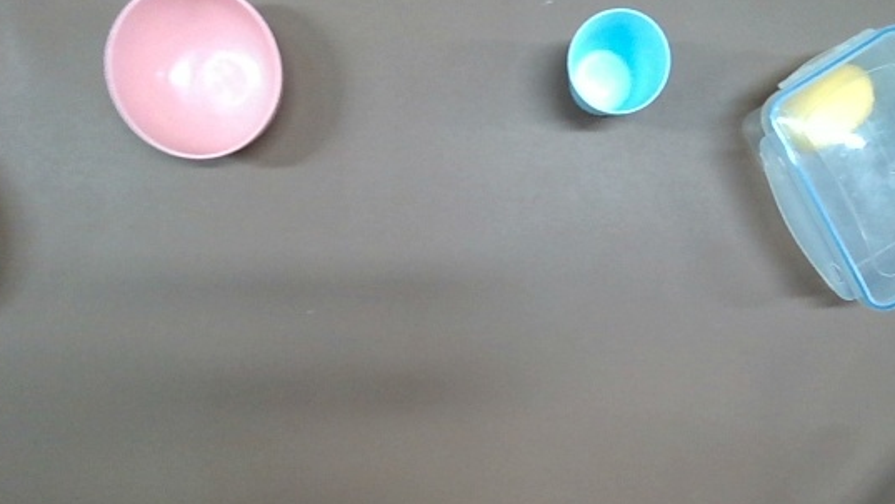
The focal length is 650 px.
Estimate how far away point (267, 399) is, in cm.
60.6
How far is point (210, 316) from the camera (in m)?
0.594
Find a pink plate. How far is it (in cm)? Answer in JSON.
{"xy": [192, 52], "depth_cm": 54.7}
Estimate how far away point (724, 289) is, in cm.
60.3
